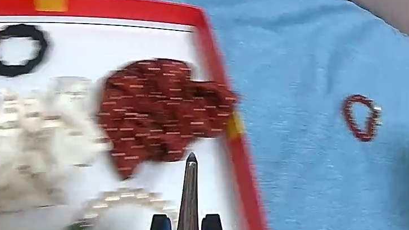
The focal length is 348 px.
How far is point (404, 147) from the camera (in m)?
0.318
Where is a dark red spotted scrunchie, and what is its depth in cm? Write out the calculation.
Pixel: (162, 113)
Endpoints: (102, 129), (228, 86)
Span in pixels = sqrt((228 - 102)^2 + (129 - 86)^2) = 133 px
Actual span ≈ 8.7 cm
Depth = focal length * actual span / span in pixels = 348 * 8.7 / 133 = 22.8 cm
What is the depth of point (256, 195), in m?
0.207
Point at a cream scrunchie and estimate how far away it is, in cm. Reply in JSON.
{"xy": [20, 153], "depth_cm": 16.7}
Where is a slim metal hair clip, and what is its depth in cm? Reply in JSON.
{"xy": [188, 209], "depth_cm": 12.0}
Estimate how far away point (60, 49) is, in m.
0.264
